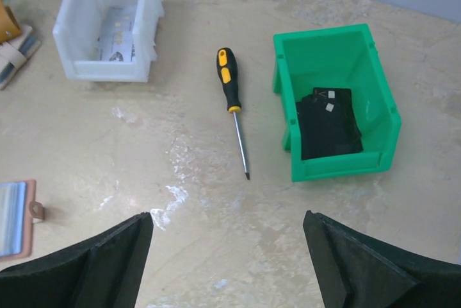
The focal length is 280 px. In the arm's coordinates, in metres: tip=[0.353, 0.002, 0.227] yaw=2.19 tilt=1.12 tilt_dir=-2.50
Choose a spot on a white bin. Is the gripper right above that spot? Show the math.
White bin: at (79, 30)
Going straight down, the gripper lands at: (239, 250)
Gap right in the picture ~ -0.229 m
Gap up in the picture ~ 0.308 m
Picture right, in the arm's axes = (cos(yaw), sin(yaw)) = (cos(2.19), sin(2.19)) = (-0.580, 0.814)
Picture up, in the arm's axes = (-sin(yaw), cos(yaw)) = (-0.814, -0.580)
Move = gap right * picture right + gap up * picture up = -0.229 * (-0.580, 0.814) + 0.308 * (-0.814, -0.580) = (-0.118, -0.365) m
Target = tip + move = (0.353, 0.002) + (-0.118, -0.365) = (0.235, -0.363) m
Length of the move = sqrt((-0.118)**2 + (-0.365)**2) = 0.384 m
Lined up (within 0.02 m)? 0.384 >= 0.02, so no
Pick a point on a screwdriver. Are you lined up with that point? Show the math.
Screwdriver: at (226, 61)
Going straight down, the gripper lands at: (239, 250)
Gap right in the picture ~ -0.012 m
Gap up in the picture ~ 0.257 m
Picture right, in the arm's axes = (cos(yaw), sin(yaw)) = (cos(2.19), sin(2.19)) = (-0.580, 0.814)
Picture up, in the arm's axes = (-sin(yaw), cos(yaw)) = (-0.814, -0.580)
Move = gap right * picture right + gap up * picture up = -0.012 * (-0.580, 0.814) + 0.257 * (-0.814, -0.580) = (-0.202, -0.159) m
Target = tip + move = (0.353, 0.002) + (-0.202, -0.159) = (0.151, -0.157) m
Length of the move = sqrt((-0.202)**2 + (-0.159)**2) = 0.257 m
Lined up (within 0.02 m)? 0.257 >= 0.02, so no
